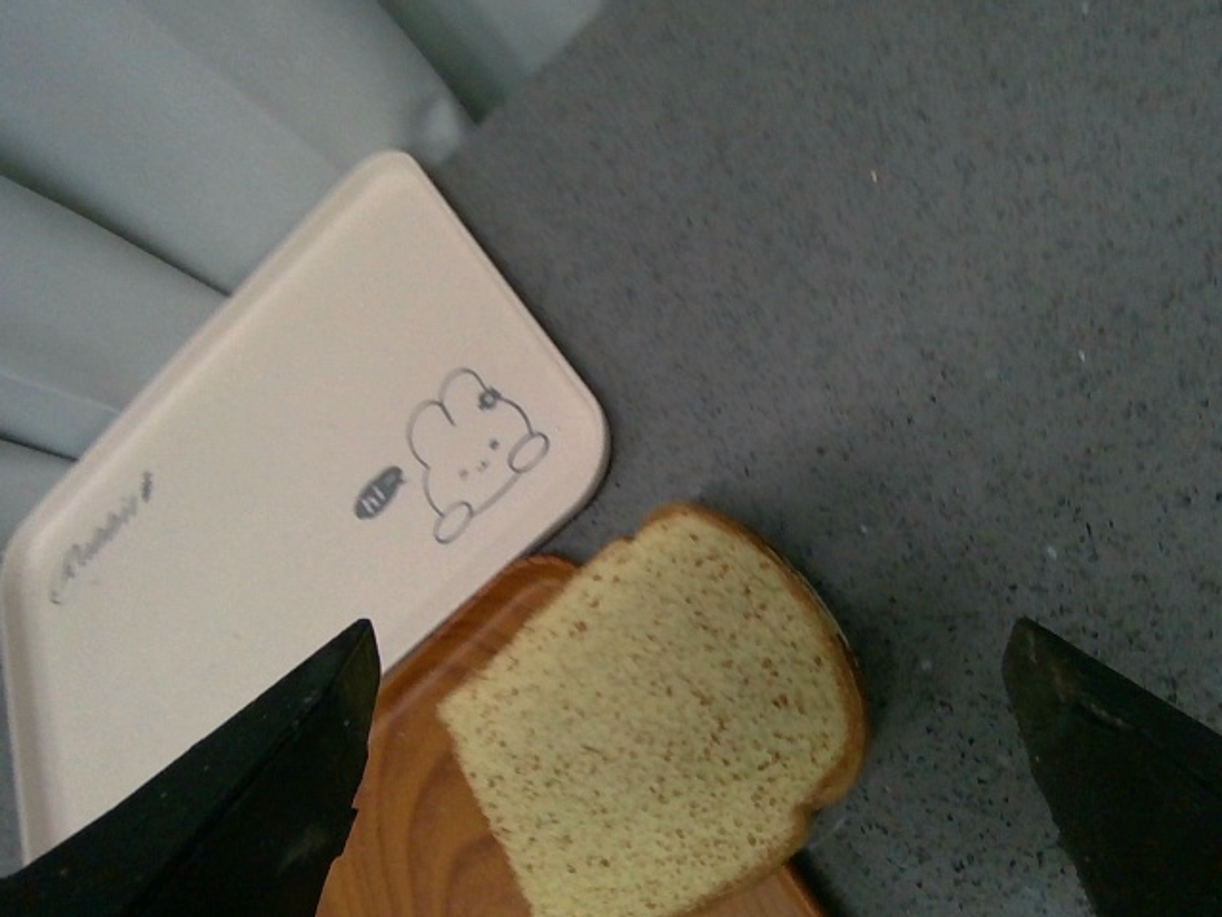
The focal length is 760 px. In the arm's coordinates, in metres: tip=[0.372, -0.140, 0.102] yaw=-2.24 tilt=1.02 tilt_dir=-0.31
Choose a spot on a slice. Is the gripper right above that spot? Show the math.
Slice: at (659, 730)
Where the gripper would land: (900, 725)
Error right in the picture ≈ -0.065 m
Error up in the picture ≈ -0.002 m
Picture right, in the arm's axes = (cos(yaw), sin(yaw)) = (cos(-2.24), sin(-2.24)) = (-0.620, -0.784)
Picture up, in the arm's axes = (-sin(yaw), cos(yaw)) = (0.784, -0.620)
Move = error right × picture right + error up × picture up = -0.065 × (-0.620, -0.784) + (-0.002) × (0.784, -0.620) = (0.039, 0.052) m
Goal = tip + move = (0.372, -0.140) + (0.039, 0.052) = (0.411, -0.088) m
Distance to move = √(0.039² + 0.052²) = 0.065 m
Lined up (within 0.02 m)? 0.065 ≥ 0.02, so no
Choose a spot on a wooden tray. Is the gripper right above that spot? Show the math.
Wooden tray: at (422, 858)
Where the gripper would land: (900, 725)
Error right in the picture ≈ -0.182 m
Error up in the picture ≈ -0.046 m
Picture right, in the arm's axes = (cos(yaw), sin(yaw)) = (cos(-2.24), sin(-2.24)) = (-0.620, -0.784)
Picture up, in the arm's axes = (-sin(yaw), cos(yaw)) = (0.784, -0.620)
Move = error right × picture right + error up × picture up = -0.182 × (-0.620, -0.784) + (-0.046) × (0.784, -0.620) = (0.077, 0.171) m
Goal = tip + move = (0.372, -0.140) + (0.077, 0.171) = (0.449, 0.031) m
Distance to move = √(0.077² + 0.171²) = 0.188 m
Lined up (within 0.02 m)? 0.188 ≥ 0.02, so no
